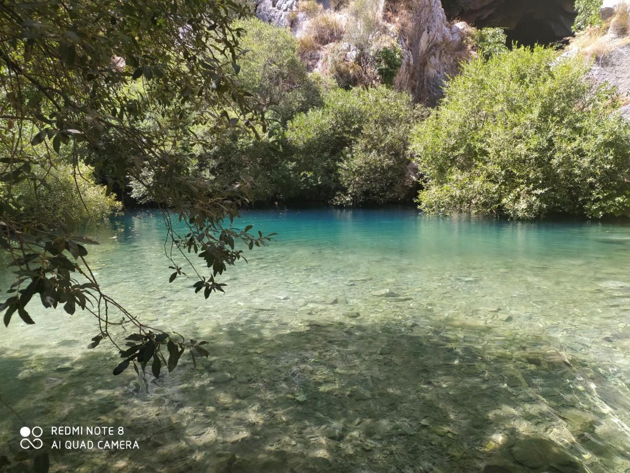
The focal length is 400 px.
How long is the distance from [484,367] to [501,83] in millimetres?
19684

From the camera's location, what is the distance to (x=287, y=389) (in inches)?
145

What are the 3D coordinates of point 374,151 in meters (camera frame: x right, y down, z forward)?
(3.92, -5.62, 26.81)

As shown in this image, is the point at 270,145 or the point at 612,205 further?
the point at 270,145

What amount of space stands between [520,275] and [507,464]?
5.84 m

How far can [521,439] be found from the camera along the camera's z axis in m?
2.89

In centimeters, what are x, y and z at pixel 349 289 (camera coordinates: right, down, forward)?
(60, 91, 700)

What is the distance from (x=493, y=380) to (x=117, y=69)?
3.93m

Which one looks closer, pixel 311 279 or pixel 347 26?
pixel 311 279

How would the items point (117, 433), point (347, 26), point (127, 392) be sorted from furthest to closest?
1. point (347, 26)
2. point (127, 392)
3. point (117, 433)

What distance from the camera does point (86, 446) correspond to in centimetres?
287

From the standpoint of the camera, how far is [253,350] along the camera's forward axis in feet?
14.9

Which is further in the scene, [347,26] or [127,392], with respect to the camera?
[347,26]

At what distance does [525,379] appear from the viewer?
3.75 metres

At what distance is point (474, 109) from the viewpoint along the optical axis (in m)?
21.0

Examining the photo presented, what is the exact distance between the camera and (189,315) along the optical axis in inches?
225

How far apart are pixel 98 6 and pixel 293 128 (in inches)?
1057

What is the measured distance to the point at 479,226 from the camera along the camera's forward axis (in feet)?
53.7

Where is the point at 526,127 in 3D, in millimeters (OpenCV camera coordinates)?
(9958, -5109, 19047)

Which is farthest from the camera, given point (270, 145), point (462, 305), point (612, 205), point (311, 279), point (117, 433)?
point (270, 145)

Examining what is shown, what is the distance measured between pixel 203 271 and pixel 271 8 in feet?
114

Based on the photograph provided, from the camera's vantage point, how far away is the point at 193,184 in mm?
2400

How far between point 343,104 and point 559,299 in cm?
2400
